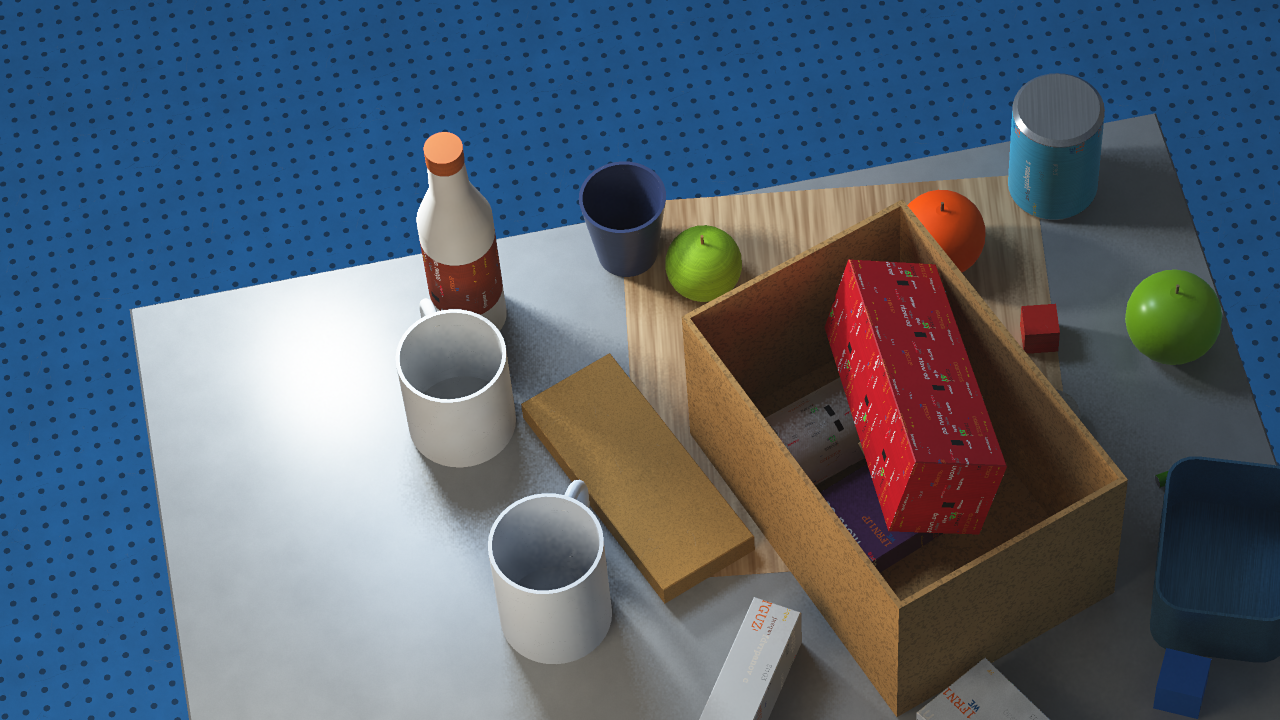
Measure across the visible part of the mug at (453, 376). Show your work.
Actual span ≈ 12.7 cm
Edge pixels: (444, 310), (467, 466)
Span in the image = √((467 - 444)² + (466 - 310)²) = 158 px
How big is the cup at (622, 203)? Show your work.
Actual span ≈ 9.5 cm
Edge pixels: (622, 161), (622, 276)
Span in the image = 276 - 161 = 115 px
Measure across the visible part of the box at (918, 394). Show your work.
Actual span ≈ 10.0 cm
Edge pixels: (852, 416), (975, 377)
Span in the image = √((975 - 852)² + (416 - 377)²) = 129 px
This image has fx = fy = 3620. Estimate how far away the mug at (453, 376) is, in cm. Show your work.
Distance = focal length × actual span / span in the image = 3620 × 12.7 / 158 = 291.0 cm
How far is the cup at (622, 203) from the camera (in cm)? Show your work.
Distance = focal length × actual span / span in the image = 3620 × 9.5 / 115 = 299.0 cm
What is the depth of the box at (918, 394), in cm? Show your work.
Distance = focal length × actual span / span in the image = 3620 × 10.0 / 129 = 280.6 cm
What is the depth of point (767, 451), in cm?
271.0
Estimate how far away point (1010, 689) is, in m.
2.72
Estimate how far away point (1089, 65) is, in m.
4.00
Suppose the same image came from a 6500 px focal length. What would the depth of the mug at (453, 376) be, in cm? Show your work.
Distance = focal length × actual span / span in the image = 6500 × 12.7 / 158 = 522.5 cm
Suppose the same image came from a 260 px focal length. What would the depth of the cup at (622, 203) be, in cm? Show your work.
Distance = focal length × actual span / span in the image = 260 × 9.5 / 115 = 21.5 cm
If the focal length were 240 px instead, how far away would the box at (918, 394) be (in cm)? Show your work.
Distance = focal length × actual span / span in the image = 240 × 10.0 / 129 = 18.6 cm
